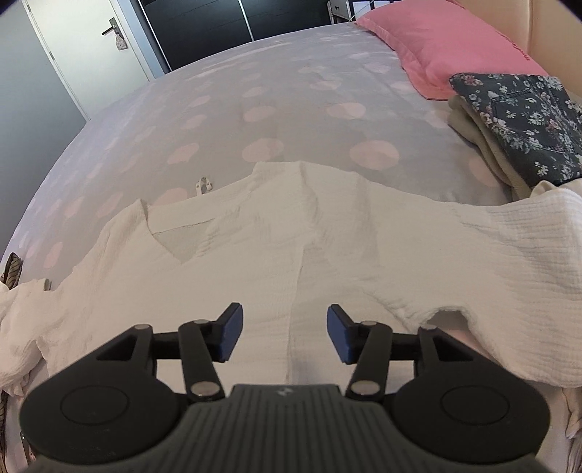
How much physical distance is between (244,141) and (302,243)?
10.97 inches

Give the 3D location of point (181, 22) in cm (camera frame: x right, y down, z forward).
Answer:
(-87.3, -184.2, 155.0)

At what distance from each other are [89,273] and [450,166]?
1.906ft

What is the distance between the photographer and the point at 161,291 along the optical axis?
31.1cm

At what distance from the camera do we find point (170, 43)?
168.9cm

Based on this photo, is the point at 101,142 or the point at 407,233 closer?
the point at 407,233

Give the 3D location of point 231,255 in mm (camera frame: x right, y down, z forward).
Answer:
(-66, 11, 318)

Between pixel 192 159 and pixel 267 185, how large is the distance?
210mm

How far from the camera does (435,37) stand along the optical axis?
0.47 metres

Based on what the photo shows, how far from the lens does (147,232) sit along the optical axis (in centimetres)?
38.0

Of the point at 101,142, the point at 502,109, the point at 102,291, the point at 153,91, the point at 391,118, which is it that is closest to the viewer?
the point at 502,109

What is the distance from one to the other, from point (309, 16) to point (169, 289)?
237.5cm

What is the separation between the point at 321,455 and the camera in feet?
0.12

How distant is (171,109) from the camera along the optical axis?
2.366 ft

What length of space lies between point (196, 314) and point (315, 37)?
1.17 metres

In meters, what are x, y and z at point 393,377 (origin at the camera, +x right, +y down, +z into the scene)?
(0.088, 0.110, 0.195)

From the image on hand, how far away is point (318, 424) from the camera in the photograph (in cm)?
4.5

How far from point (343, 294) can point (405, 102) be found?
425mm

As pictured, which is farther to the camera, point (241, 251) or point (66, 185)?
point (66, 185)

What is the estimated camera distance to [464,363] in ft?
0.19

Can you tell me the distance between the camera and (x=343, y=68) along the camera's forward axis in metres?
0.61

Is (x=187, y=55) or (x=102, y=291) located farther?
(x=187, y=55)

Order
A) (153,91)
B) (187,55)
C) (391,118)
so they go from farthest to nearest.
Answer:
(187,55)
(153,91)
(391,118)
